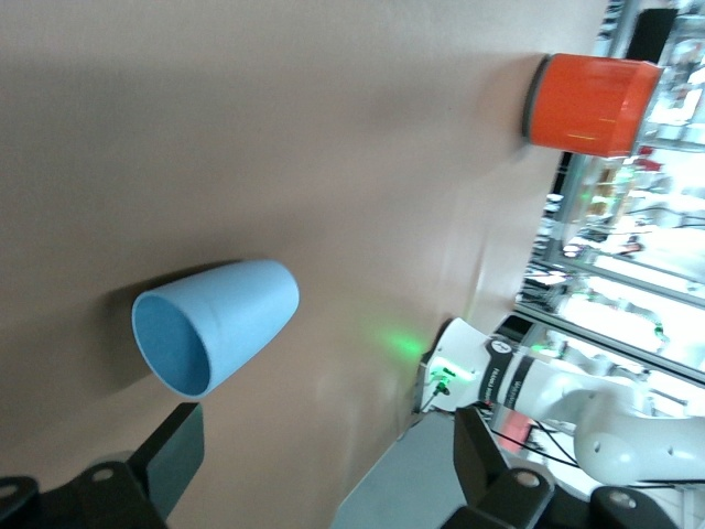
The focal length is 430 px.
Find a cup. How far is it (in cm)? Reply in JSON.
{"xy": [199, 325], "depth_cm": 26.2}
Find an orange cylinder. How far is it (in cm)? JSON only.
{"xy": [588, 101], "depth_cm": 79.8}
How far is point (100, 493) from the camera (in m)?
0.099
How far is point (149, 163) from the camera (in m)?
0.266
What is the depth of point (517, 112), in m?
0.829
